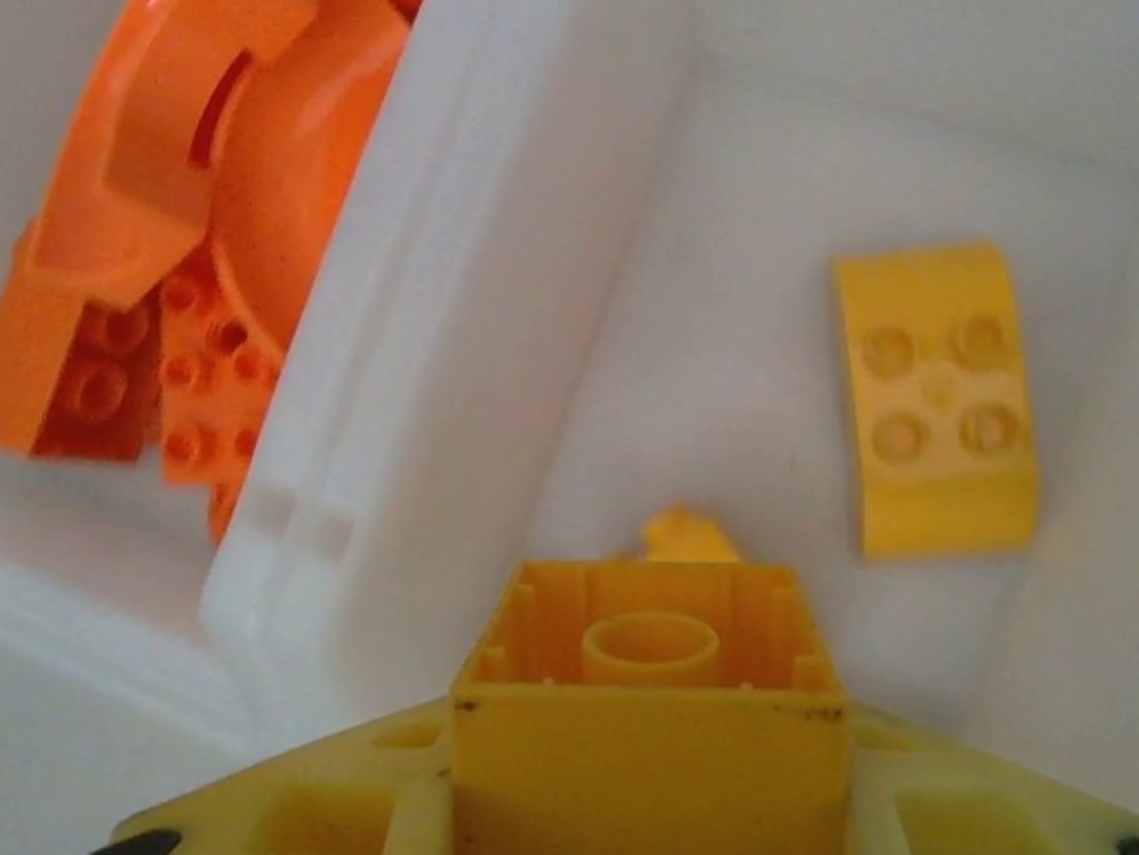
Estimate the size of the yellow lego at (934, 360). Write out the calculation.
Physical span: about 5.8 cm
Edges: (923, 250), (955, 551)
Span in pixels = sqrt((955 - 923)^2 + (551 - 250)^2) = 303 px
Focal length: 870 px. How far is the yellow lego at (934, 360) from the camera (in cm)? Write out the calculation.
Distance = focal length * physical span / span in pixels = 870 * 5.8 / 303 = 16.7 cm
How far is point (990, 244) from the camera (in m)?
0.168
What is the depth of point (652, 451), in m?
0.187
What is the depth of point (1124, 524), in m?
0.133
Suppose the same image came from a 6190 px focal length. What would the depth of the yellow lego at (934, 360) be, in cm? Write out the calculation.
Distance = focal length * physical span / span in pixels = 6190 * 5.8 / 303 = 118.5 cm
